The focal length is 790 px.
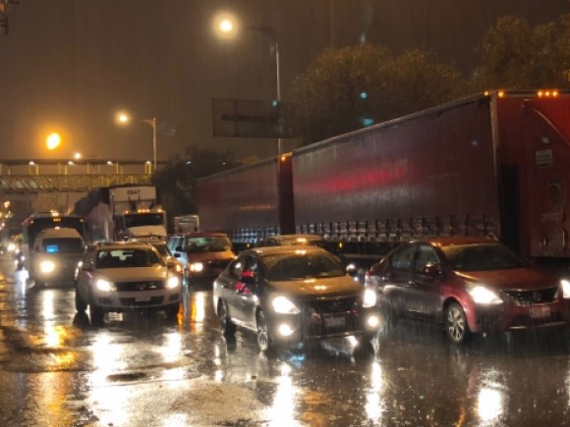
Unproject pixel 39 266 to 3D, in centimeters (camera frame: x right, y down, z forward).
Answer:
(-822, 179, 2703)

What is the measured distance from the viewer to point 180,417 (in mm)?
7758

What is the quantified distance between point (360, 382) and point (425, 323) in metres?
4.37

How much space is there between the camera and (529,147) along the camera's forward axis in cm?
1384

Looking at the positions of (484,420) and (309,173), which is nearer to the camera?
(484,420)

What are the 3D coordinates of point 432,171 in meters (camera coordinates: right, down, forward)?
(3.12, -0.89, 16.65)

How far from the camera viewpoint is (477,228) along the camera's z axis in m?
15.0

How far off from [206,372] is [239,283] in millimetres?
2474

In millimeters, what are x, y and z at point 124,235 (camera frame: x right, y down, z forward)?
(-7821, 1062, 39097)

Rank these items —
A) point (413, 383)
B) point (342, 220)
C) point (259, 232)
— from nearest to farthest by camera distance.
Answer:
point (413, 383) < point (342, 220) < point (259, 232)

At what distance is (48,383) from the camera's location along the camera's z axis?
32.3ft

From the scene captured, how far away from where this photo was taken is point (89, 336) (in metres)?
14.1

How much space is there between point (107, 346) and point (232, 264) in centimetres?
241

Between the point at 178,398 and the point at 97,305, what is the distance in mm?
7078

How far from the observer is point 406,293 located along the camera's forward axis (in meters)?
12.9

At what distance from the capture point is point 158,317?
16689mm

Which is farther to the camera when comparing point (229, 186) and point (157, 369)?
point (229, 186)

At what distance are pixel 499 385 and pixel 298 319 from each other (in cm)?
318

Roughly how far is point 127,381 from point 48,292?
647 inches

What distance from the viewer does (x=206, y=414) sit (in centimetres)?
783

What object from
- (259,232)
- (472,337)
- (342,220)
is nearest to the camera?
(472,337)

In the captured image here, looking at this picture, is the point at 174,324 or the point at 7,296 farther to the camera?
the point at 7,296

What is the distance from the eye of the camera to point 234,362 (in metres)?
10.9
